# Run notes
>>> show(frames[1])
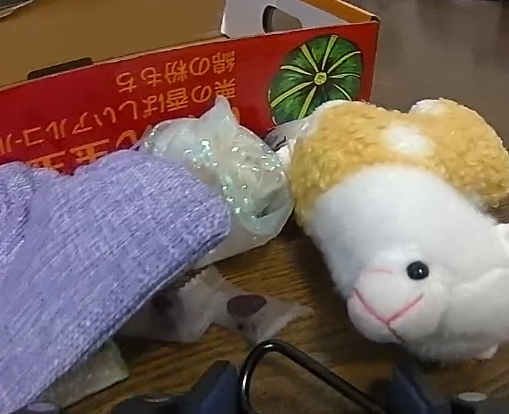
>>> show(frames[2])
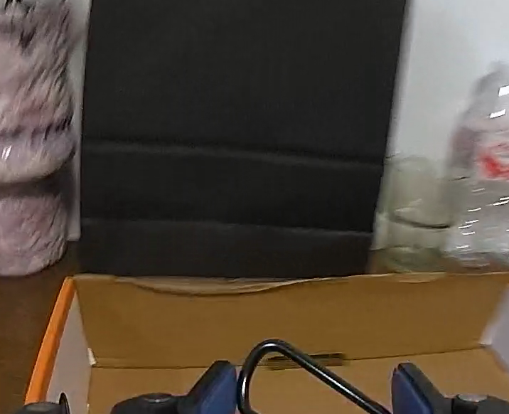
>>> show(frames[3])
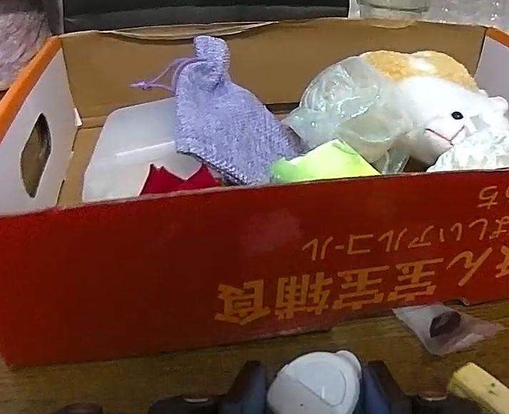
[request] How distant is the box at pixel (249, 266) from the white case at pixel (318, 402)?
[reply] 55 millimetres
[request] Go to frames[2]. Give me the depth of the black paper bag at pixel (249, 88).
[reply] 412 millimetres
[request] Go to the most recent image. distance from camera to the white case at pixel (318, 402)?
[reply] 134 millimetres
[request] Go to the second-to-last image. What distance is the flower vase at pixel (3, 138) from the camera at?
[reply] 404 millimetres
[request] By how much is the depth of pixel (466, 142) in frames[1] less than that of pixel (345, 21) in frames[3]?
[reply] 156 millimetres
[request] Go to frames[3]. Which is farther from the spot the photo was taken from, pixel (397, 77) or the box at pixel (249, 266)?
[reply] Pixel (397, 77)
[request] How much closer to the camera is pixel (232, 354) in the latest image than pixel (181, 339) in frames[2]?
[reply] 157 millimetres
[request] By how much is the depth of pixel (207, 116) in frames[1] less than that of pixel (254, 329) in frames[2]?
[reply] 152 millimetres
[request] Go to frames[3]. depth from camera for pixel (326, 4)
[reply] 451 millimetres
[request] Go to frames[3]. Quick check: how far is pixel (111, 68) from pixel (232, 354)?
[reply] 236 millimetres
